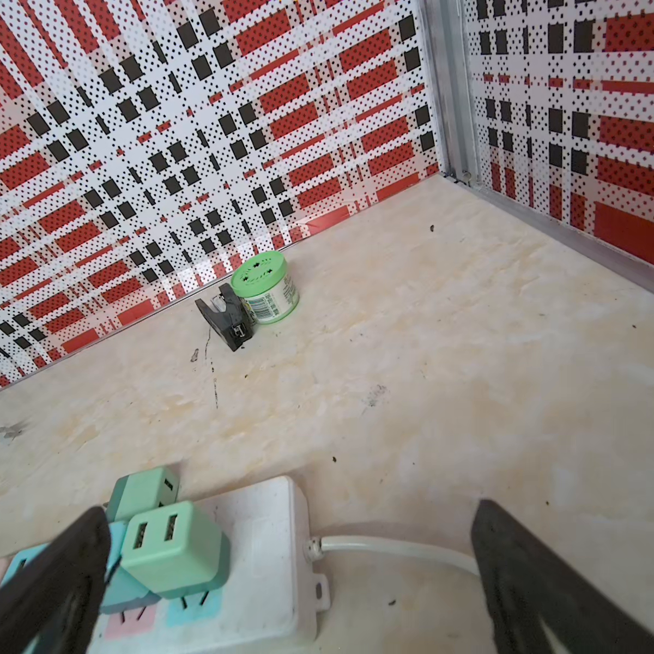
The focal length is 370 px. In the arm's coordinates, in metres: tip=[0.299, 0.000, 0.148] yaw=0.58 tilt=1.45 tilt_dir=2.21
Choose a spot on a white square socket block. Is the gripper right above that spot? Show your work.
White square socket block: pixel (259, 611)
Spot straight below the gripper: below the picture
Error right in the picture ≈ -0.059 m
Error up in the picture ≈ 0.024 m
Picture right, in the arm's axes = (cos(yaw), sin(yaw)) = (cos(0.58), sin(0.58)) = (0.836, 0.548)
Picture up, in the arm's axes = (-sin(yaw), cos(yaw)) = (-0.548, 0.836)
Move = error right * picture right + error up * picture up = -0.059 * (0.836, 0.548) + 0.024 * (-0.548, 0.836) = (-0.062, -0.012) m
Target = tip + move = (0.299, 0.000) + (-0.062, -0.012) = (0.237, -0.012) m
Length of the move = sqrt((-0.062)^2 + (-0.012)^2) = 0.063 m
Lined up (within 0.02 m)? 0.063 >= 0.02, so no
